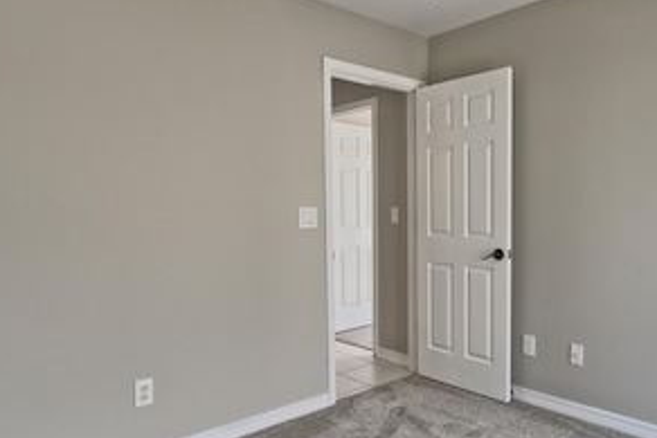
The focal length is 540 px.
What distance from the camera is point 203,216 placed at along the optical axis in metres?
2.80

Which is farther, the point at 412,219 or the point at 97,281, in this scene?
the point at 412,219

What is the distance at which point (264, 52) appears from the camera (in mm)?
2993

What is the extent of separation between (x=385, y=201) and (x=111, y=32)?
7.38 ft

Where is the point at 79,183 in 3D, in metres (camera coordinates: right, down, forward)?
(-1.01, -0.14, 2.46)

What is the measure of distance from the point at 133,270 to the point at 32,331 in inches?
17.5

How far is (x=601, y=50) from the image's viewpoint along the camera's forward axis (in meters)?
2.71

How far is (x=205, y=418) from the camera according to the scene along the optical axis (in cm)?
278

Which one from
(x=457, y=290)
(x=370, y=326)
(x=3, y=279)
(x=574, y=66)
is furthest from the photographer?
(x=370, y=326)

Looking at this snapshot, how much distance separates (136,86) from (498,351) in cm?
241

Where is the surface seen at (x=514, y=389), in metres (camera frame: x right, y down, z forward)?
(1.17, 1.07, 3.15)

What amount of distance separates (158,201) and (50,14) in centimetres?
85

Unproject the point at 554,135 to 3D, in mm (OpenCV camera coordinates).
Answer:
(1326, -475, 2950)

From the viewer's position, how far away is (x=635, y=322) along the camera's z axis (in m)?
2.58

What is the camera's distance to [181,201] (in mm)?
2725

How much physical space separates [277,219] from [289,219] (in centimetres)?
7

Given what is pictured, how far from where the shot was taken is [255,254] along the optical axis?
2.96 meters

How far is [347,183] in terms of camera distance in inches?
209

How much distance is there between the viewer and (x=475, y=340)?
328 cm

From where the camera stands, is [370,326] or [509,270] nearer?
[509,270]

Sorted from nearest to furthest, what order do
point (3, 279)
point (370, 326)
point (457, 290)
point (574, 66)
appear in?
1. point (3, 279)
2. point (574, 66)
3. point (457, 290)
4. point (370, 326)

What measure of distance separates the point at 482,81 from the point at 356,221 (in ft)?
7.96
